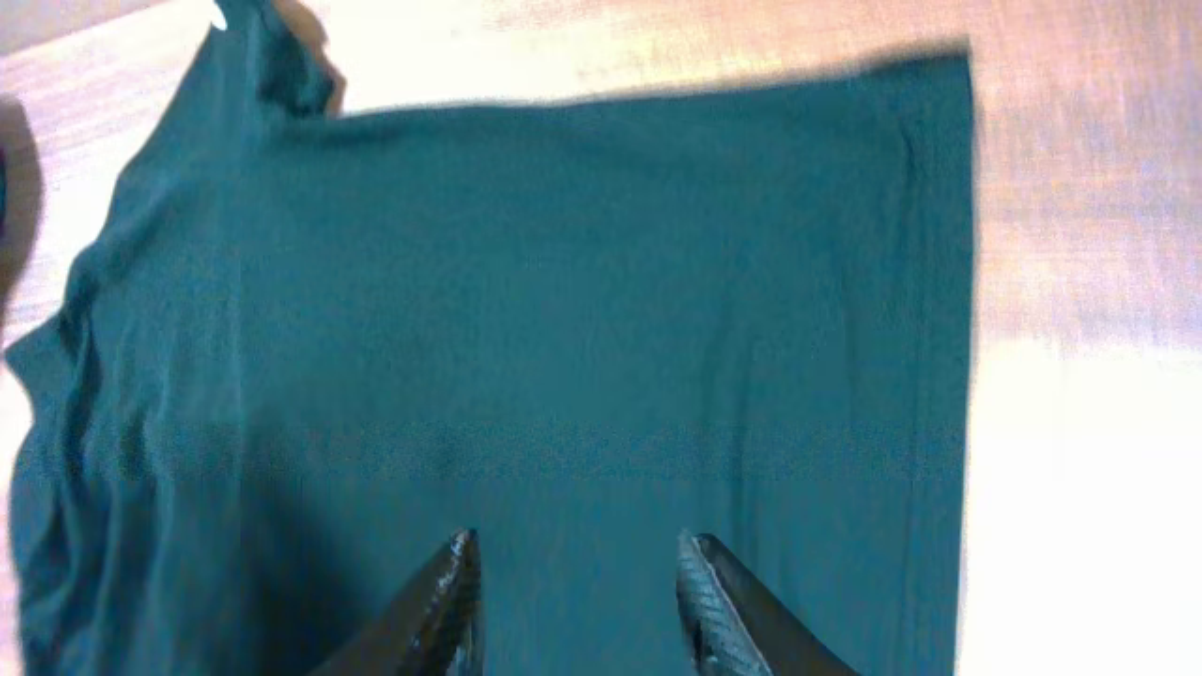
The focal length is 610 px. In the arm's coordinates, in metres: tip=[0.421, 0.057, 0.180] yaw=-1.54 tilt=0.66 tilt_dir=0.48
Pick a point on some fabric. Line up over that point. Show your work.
Fabric: pixel (560, 327)
Going straight down, the gripper lands at: (734, 479)
Offset right in the image ≈ -0.085 m
Offset up in the image ≈ 0.074 m
Image right, in the arm's axes = (cos(yaw), sin(yaw)) = (cos(-1.54), sin(-1.54)) = (0.031, -1.000)
Image up, in the arm's axes = (-sin(yaw), cos(yaw)) = (1.000, 0.031)
Move = offset right × image right + offset up × image up = -0.085 × (0.031, -1.000) + 0.074 × (1.000, 0.031) = (0.071, 0.087) m
Goal = tip + move = (0.421, 0.057) + (0.071, 0.087) = (0.492, 0.144) m
Length of the move = √(0.071² + 0.087²) = 0.112 m
Already lined up (within 0.02 m)? 0.112 ≥ 0.02, so no
